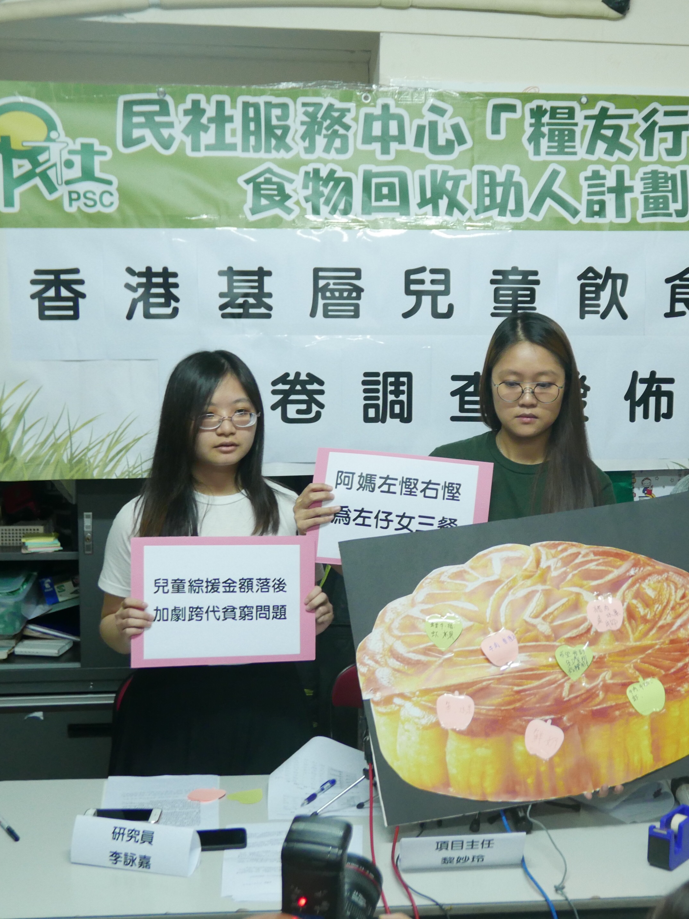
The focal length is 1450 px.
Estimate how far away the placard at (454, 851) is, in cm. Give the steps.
Edge pixels: (397, 855), (523, 848)
True size: about 21.5 cm
Apparent size = sqrt((523 - 397)^2 + (855 - 848)^2) = 126 px
Distance = focal length * true size / apparent size = 1450 * 21.5 / 126 = 247.4 cm
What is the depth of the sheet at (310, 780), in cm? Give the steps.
Edge pixels: (267, 790), (368, 790)
True size: about 19.2 cm
Apparent size = 368 - 267 = 101 px
Distance = focal length * true size / apparent size = 1450 * 19.2 / 101 = 275.6 cm
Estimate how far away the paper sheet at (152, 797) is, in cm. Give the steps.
Edge pixels: (99, 806), (218, 806)
True size: about 22.0 cm
Apparent size = 218 - 99 = 119 px
Distance = focal length * true size / apparent size = 1450 * 22.0 / 119 = 268.1 cm
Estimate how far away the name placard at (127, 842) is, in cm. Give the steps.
Edge pixels: (71, 838), (200, 854)
True size: about 22.0 cm
Apparent size = sqrt((200 - 71)^2 + (854 - 838)^2) = 130 px
Distance = focal length * true size / apparent size = 1450 * 22.0 / 130 = 245.4 cm
